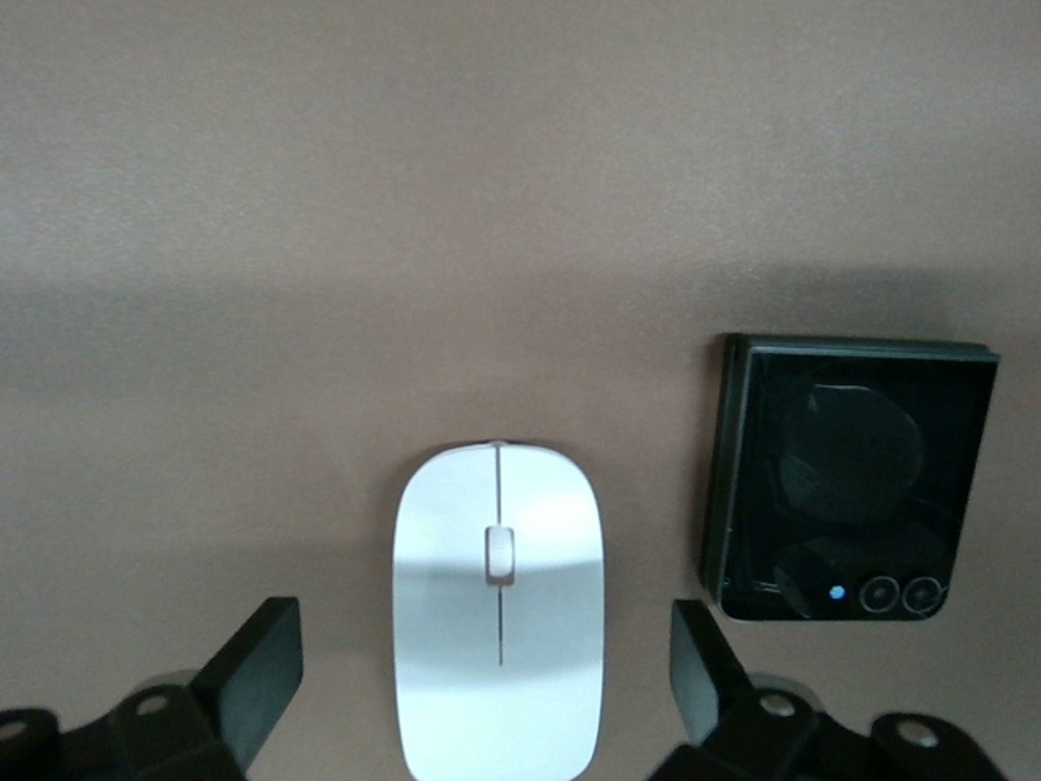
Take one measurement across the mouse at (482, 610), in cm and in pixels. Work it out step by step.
Physical size ≈ 5.6 cm
Edges: (394, 610), (604, 610)
Size in the image = 604 − 394 = 210 px
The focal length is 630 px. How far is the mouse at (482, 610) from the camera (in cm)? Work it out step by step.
Distance from the camera = focal length × physical size / size in the image = 630 × 5.6 / 210 = 16.8 cm
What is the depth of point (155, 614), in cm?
18.5
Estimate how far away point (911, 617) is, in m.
0.18
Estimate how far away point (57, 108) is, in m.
0.16
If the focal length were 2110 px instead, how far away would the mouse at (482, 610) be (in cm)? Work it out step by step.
Distance from the camera = focal length × physical size / size in the image = 2110 × 5.6 / 210 = 56.3 cm
